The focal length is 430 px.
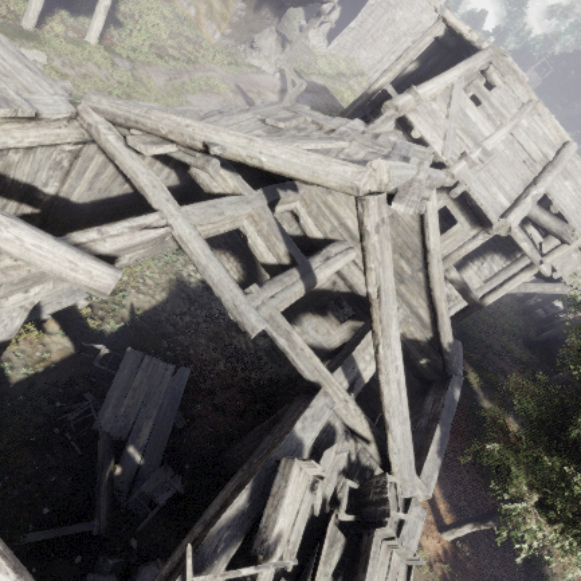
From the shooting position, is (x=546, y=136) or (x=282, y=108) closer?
(x=282, y=108)

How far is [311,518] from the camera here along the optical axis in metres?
5.90

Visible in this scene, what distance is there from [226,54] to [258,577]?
2729 cm

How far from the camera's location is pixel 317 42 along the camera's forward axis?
4007 centimetres

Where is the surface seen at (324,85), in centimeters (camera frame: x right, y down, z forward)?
(289, -1714, 3565)

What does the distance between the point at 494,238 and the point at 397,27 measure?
35727 millimetres

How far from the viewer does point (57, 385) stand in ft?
30.8

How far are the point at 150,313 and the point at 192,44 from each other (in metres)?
19.3

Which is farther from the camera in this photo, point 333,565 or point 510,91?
point 510,91

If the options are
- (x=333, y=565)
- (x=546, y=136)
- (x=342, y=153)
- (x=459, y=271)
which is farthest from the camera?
(x=459, y=271)

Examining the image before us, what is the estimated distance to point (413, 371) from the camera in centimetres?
1168

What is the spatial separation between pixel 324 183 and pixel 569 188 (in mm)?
12533

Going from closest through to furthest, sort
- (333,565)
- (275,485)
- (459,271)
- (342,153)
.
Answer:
(275,485) → (333,565) → (342,153) → (459,271)

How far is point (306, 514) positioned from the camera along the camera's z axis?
18.1 ft

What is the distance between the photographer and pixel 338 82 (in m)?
38.4

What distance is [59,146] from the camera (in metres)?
7.94

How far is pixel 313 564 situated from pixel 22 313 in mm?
5039

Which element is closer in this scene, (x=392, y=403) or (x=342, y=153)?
(x=392, y=403)

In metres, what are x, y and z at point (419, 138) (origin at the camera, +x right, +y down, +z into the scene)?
(3.98, -4.66, 12.85)

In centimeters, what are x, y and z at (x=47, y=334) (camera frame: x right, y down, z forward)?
(-537, 99, 1013)

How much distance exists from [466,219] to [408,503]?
904 cm

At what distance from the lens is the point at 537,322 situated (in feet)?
96.2

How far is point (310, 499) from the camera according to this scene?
5.61m
